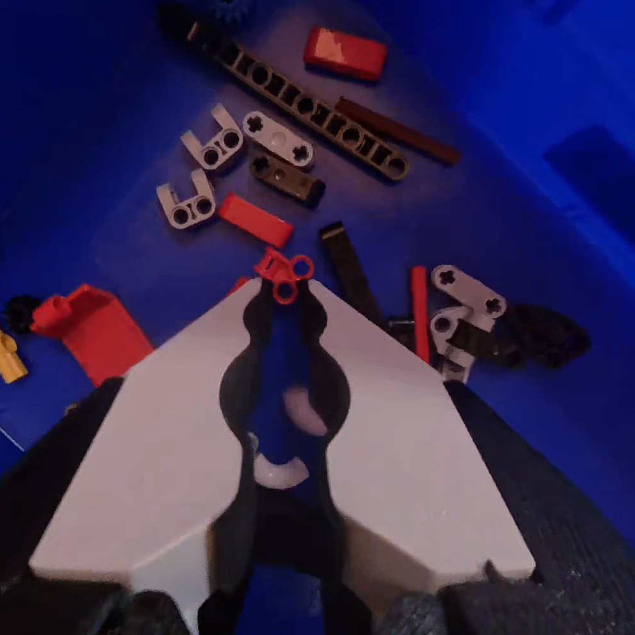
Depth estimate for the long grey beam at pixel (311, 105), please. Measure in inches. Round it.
6 in.
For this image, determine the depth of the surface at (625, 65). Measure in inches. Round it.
4 in.
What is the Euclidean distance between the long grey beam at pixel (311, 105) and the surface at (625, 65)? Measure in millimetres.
83 mm.
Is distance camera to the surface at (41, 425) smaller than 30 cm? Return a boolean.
True
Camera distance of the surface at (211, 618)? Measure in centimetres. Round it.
17 cm.
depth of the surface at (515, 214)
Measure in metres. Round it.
0.16 m.
